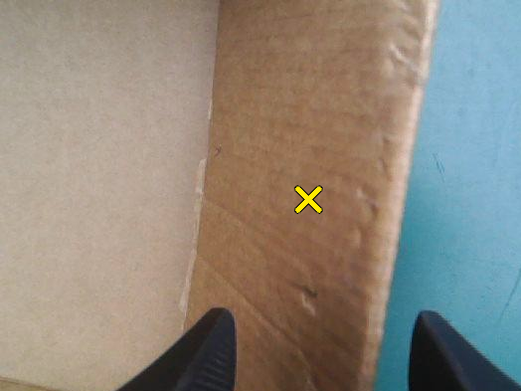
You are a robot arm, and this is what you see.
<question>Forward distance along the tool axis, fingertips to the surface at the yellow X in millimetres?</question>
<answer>9 mm</answer>
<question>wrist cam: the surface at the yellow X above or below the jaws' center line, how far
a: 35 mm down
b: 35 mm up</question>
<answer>b</answer>
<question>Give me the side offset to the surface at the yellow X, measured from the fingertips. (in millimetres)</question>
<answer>3 mm left</answer>
